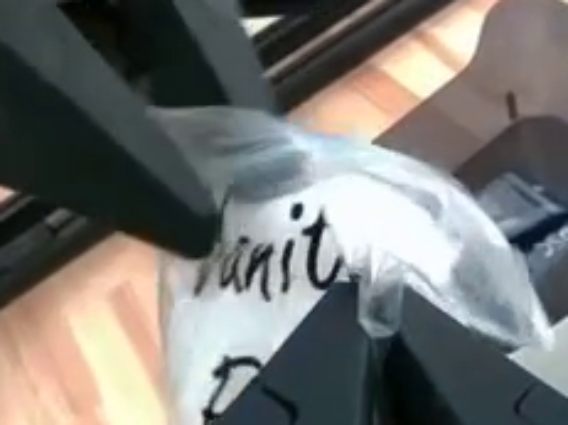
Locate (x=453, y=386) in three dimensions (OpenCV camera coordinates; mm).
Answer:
(16, 17, 77)

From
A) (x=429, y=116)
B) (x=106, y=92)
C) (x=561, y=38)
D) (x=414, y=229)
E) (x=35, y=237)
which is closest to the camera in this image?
(x=414, y=229)

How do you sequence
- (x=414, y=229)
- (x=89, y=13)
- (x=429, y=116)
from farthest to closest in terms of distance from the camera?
(x=429, y=116), (x=89, y=13), (x=414, y=229)

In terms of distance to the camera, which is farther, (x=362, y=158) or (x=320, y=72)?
(x=320, y=72)

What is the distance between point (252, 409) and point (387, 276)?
0.128 feet

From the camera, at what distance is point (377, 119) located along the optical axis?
1.708 feet

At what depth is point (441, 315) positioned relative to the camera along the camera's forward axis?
95mm

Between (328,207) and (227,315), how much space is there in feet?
0.080

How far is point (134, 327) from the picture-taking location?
47.8 centimetres

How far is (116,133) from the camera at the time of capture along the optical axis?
13.0cm

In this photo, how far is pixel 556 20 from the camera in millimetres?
415

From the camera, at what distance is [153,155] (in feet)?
0.424

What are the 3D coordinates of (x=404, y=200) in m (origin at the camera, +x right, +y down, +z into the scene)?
(0.018, -0.002, 0.116)

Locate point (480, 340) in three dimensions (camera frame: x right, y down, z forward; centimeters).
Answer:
(2.2, 1.4, 8.7)

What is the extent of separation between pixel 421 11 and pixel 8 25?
47.0 centimetres

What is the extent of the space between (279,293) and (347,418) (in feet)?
0.168

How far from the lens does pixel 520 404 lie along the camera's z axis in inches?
2.85

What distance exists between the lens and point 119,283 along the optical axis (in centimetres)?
50.5

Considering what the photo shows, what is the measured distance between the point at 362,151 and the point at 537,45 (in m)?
0.336

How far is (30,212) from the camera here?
551 millimetres

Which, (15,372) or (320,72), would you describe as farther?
(320,72)

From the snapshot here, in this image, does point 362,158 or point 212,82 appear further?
point 212,82

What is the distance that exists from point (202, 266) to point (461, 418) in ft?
0.228
